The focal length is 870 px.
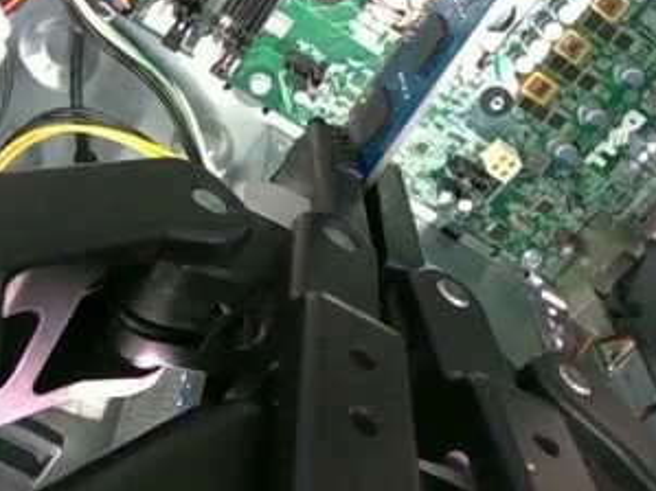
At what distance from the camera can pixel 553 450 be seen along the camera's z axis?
0.311ft

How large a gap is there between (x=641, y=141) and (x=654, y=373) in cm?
10.2

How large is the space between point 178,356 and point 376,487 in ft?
0.134

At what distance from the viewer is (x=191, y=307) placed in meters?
0.110

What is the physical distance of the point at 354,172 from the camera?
0.152 metres

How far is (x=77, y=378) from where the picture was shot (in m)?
0.101

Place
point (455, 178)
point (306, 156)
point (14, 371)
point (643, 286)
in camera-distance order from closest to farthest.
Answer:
point (14, 371)
point (306, 156)
point (643, 286)
point (455, 178)

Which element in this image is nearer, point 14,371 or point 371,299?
point 14,371

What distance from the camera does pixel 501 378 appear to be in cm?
11.3

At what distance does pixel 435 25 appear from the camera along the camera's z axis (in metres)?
0.163

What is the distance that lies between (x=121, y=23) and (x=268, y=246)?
22.0 cm

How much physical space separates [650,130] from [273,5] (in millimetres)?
149

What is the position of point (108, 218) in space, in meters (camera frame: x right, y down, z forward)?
(-0.025, -0.003, 0.099)

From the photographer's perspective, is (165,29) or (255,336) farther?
(165,29)

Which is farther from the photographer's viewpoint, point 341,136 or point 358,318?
point 341,136

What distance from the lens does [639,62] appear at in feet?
1.046

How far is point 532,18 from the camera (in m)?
0.308

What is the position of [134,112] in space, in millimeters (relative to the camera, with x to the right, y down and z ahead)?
(-76, -52, 337)

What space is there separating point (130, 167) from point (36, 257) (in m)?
0.025

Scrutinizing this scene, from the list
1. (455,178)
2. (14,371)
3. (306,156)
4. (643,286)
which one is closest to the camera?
(14,371)

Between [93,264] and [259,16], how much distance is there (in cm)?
22.8

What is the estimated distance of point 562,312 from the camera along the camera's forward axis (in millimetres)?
359

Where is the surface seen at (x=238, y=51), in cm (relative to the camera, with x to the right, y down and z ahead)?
(-3.3, -7.0, 31.3)
